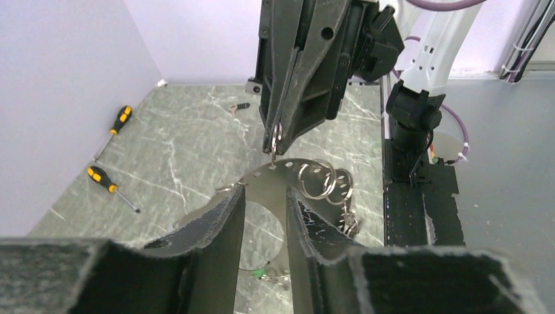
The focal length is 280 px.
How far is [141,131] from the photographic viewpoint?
2.518 feet

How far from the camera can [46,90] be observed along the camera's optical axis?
60.8 cm

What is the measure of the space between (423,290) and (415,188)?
54.2cm

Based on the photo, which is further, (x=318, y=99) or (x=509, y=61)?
(x=509, y=61)

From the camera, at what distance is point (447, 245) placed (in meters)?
0.434

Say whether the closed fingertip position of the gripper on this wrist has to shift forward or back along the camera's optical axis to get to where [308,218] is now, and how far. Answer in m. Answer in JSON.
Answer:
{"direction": "back", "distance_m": 0.051}

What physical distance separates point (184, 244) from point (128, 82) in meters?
0.893

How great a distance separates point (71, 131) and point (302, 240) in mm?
775

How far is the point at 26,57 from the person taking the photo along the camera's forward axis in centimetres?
56.5

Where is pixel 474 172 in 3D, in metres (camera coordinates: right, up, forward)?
(0.368, -0.025, 0.521)

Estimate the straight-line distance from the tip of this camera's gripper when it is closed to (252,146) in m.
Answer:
0.519

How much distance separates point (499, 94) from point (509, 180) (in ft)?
0.878

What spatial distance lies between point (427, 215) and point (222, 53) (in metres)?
0.693

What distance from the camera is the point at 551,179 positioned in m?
0.490

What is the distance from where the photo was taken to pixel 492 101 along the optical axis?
2.106 ft

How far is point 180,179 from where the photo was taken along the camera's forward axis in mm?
624

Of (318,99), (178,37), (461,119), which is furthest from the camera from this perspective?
(178,37)

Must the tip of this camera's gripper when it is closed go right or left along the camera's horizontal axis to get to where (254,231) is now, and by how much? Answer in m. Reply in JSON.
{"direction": "left", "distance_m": 0.035}

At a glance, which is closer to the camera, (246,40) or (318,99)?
(318,99)

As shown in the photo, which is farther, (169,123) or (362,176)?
(169,123)

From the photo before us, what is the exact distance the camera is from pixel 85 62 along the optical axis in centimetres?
68.9

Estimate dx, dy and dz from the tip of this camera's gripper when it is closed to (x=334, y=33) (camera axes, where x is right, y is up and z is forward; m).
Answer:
(0.042, 0.095, 0.024)

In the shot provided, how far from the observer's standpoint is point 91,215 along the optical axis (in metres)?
0.590

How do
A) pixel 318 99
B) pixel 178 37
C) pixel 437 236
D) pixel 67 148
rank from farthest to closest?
pixel 178 37
pixel 67 148
pixel 437 236
pixel 318 99

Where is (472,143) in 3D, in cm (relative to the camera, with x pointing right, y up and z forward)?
(39.8, 3.1, 56.7)

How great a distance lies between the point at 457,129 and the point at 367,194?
0.864 ft

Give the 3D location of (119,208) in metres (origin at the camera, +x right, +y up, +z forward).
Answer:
(-0.333, -0.105, 0.594)
